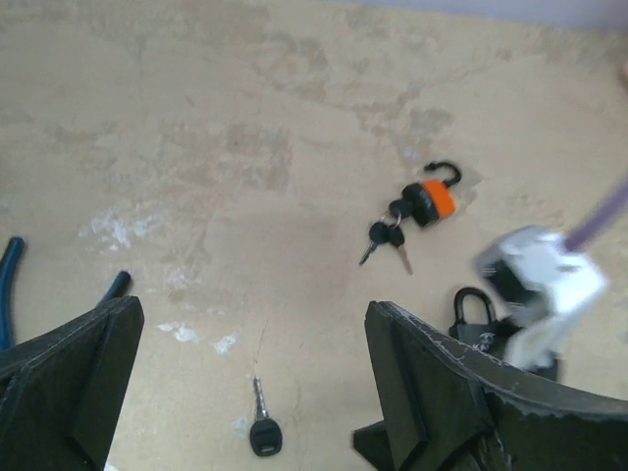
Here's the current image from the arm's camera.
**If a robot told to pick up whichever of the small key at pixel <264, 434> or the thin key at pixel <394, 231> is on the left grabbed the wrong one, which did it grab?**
the thin key

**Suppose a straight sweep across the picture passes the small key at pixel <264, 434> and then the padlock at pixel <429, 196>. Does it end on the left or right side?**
right

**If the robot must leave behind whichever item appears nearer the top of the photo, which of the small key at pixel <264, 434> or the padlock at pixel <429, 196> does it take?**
the small key

